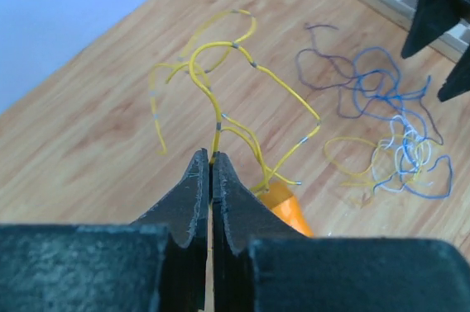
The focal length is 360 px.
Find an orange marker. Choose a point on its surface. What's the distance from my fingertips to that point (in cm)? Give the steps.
Where the fingertips would meet: pixel (210, 159), depth: about 14.9 cm
Orange marker: pixel (279, 200), depth: about 46.9 cm
Forward = object depth - fingertip depth = 46.9 - 14.9 = 32.0 cm
Right of the fingertips: about 8.7 cm
Down from the fingertips: about 9.2 cm
Distance = sqrt(forward^2 + right^2 + down^2) = sqrt(32.0^2 + 8.7^2 + 9.2^2) = 34.4 cm
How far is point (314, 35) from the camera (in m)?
0.629
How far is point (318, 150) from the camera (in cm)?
54.6
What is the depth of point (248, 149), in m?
0.546
